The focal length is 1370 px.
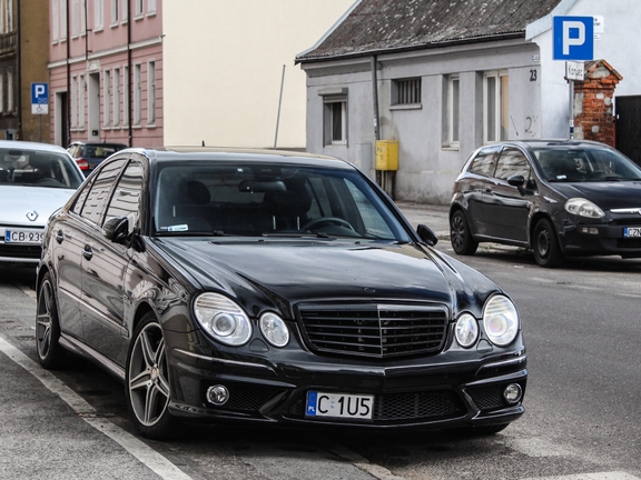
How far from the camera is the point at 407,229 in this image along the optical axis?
25.6 feet

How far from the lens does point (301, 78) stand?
49.6m

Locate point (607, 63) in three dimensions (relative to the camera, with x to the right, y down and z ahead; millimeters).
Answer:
(5385, -3315, 25706)

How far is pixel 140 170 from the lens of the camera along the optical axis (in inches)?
307

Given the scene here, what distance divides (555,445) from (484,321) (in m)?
0.79

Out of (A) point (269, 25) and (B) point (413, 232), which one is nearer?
(B) point (413, 232)

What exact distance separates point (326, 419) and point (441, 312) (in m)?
0.73

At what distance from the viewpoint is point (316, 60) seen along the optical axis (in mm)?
38282

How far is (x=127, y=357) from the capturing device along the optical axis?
6886 mm

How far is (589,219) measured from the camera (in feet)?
54.0

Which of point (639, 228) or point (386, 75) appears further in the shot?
point (386, 75)

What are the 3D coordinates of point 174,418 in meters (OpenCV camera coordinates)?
(-0.68, 0.83, 6.33)

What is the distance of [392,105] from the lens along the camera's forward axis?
35.0m

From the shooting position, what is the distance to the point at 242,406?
6.14m

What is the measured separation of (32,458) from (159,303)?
36.5 inches

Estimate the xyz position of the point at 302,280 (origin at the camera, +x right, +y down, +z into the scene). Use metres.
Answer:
(-0.09, 0.19, 6.36)

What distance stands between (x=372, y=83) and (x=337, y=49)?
8.03ft

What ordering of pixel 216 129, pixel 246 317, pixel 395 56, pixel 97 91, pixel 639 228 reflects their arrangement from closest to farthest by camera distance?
1. pixel 246 317
2. pixel 639 228
3. pixel 395 56
4. pixel 216 129
5. pixel 97 91

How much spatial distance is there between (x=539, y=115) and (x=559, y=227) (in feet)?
39.7

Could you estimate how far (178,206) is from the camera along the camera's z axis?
7.45 metres

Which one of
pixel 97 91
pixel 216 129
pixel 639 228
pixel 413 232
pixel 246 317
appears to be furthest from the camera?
pixel 97 91

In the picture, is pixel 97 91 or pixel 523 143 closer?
pixel 523 143

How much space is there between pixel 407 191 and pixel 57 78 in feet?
103
